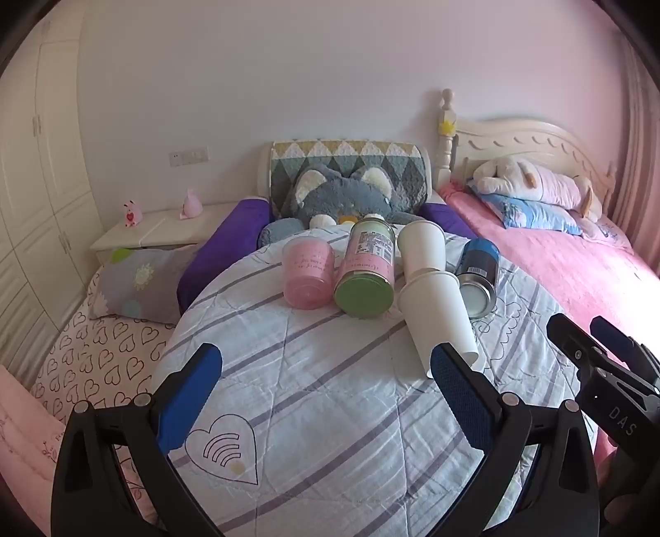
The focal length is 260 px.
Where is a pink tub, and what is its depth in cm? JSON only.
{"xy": [308, 274], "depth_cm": 27.0}
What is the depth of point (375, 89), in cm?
92.9
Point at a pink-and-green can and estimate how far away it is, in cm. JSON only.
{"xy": [364, 276], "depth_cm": 25.5}
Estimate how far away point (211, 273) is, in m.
0.611
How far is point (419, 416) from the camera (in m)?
0.183
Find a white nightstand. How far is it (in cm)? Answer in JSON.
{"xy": [157, 231], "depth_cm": 106.2}
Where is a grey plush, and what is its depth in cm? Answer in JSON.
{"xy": [342, 196], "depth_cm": 88.4}
